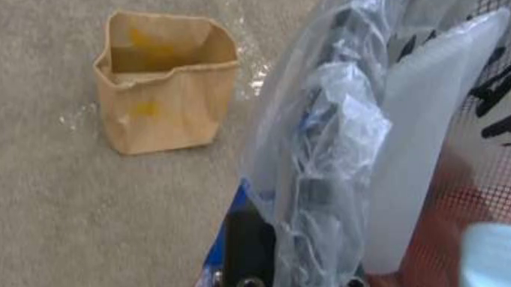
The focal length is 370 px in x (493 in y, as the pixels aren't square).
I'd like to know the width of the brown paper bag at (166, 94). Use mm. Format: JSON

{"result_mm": 167}

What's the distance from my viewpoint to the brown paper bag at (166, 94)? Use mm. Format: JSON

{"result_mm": 443}

